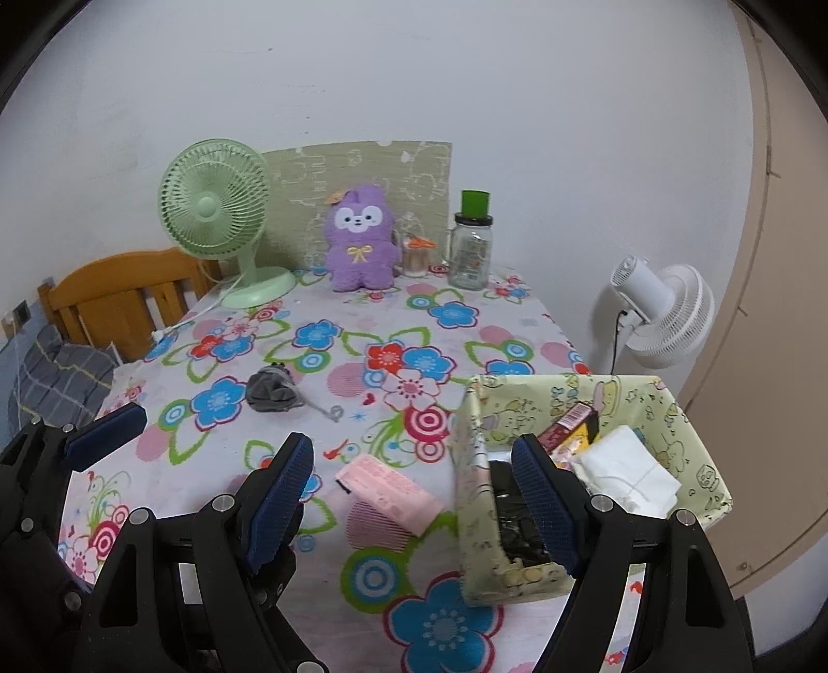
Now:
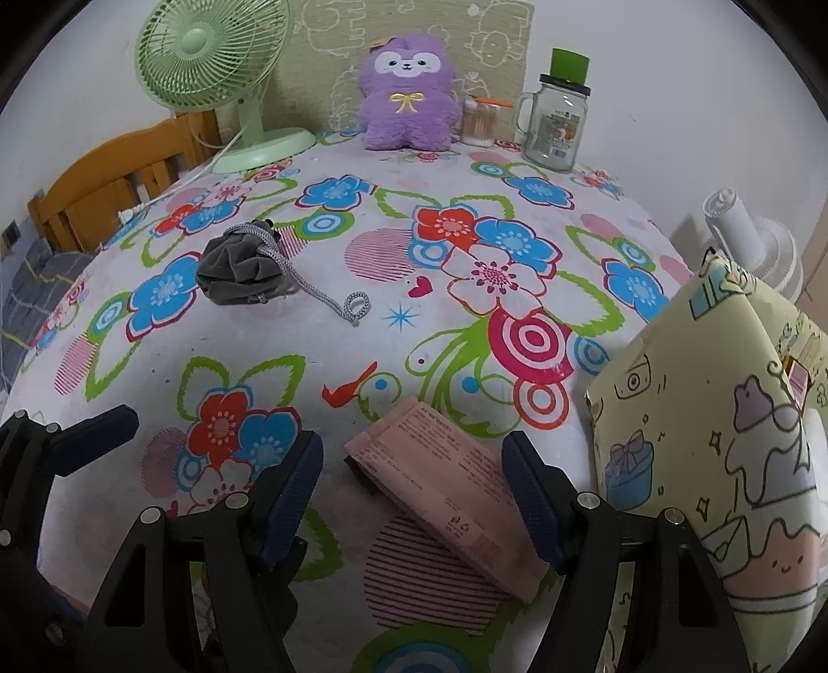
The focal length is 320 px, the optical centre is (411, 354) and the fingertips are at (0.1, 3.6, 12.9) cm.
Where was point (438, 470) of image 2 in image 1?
[375, 480]
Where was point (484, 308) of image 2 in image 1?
[402, 407]
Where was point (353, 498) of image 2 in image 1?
[339, 495]
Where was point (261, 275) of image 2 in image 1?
[285, 397]
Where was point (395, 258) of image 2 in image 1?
[355, 383]
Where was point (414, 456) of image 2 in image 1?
[365, 476]
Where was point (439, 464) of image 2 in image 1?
[375, 478]
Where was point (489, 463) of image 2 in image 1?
[398, 476]
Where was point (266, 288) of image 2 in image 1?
[287, 403]
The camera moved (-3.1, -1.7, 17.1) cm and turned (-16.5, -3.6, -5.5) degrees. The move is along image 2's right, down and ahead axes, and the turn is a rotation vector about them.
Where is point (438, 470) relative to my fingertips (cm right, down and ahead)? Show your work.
Match in image 1: (375, 480)
Lens distortion: too large to triangulate
Depth ≈ 11.6 cm
Right of the camera ≈ 1.0 cm
Down from the camera ≈ 4.4 cm
Offset = (right, down, depth) − fingertips = (1.0, 4.4, 11.6) − (0.1, 3.6, 12.9) = (0.9, 0.8, -1.3) cm
If I closed now, would that point be between the fingertips? yes
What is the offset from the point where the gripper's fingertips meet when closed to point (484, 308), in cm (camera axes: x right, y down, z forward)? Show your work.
Match in image 1: (402, 407)
Lens distortion: small
Corrected for the turn = (402, 407) rotated by (16.5, 3.6, 5.5) degrees = (422, 314)
Shift in x = 422 − 484 = -62 px
Pixels from centre = 422 − 411 = 11 px
Depth = (focal length × move right − pixels from centre × move ahead) / shift = (320 × (-3.1) − 11 × 17.1) / (-62) = (-992 − 188.1) / (-62) = -1180.1 / (-62) = 19.0 cm
Right of the camera = (x − centre x) × depth / focal length = (484 − 411) × 19.0 / 320 = 4.3 cm
Down from the camera = (y − centre y) × depth / focal length = (308 − 354) × 19.0 / 320 = -2.7 cm
Offset = (right, down, depth) − fingertips = (4.3, -2.7, 19.0) − (0.1, 3.6, 12.9) = (4.2, -6.3, 6.1) cm
If I closed now, would that point be between the fingertips? no
